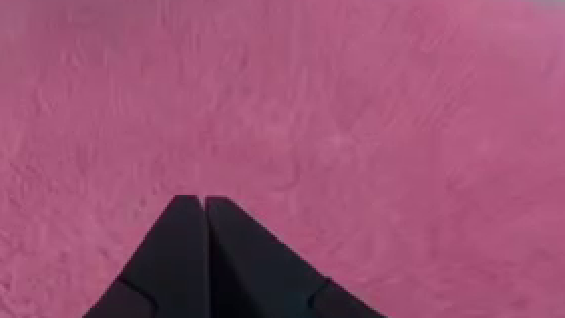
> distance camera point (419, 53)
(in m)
~0.192 m
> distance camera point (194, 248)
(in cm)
~8.5 cm
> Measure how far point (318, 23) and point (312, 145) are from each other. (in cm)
~3.9 cm
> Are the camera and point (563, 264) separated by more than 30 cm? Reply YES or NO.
NO
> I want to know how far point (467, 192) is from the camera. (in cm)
~17.7 cm
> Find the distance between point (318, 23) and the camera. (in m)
~0.195 m
